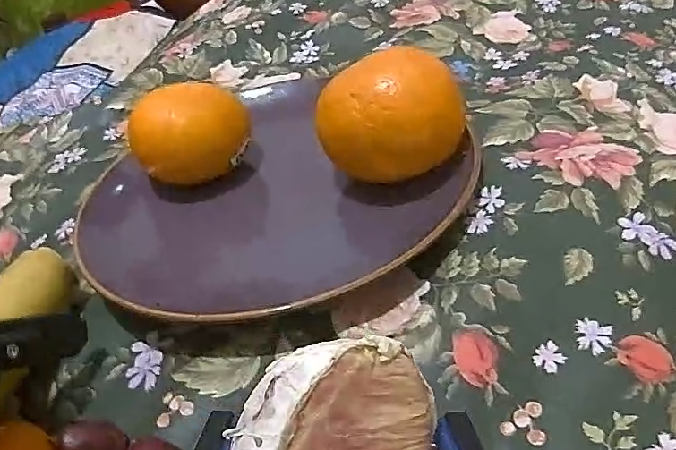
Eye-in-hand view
> gripper aperture needed for the orange at (x=387, y=115) (millimeters)? A rough figure will do.
63 millimeters.
